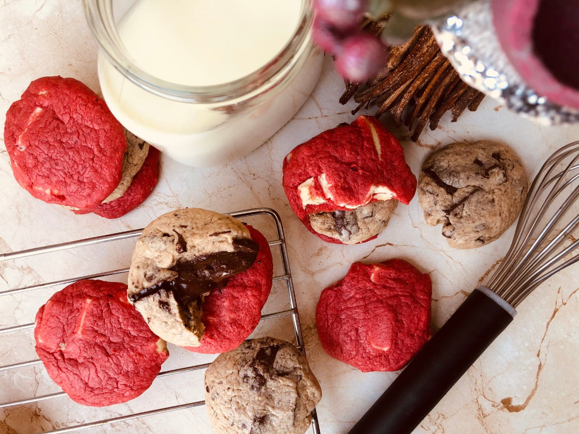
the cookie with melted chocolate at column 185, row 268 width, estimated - 6.7 cm
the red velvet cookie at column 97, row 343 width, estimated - 7.1 cm
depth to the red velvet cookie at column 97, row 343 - 37.3 cm
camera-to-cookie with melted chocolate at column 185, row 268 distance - 35.2 cm
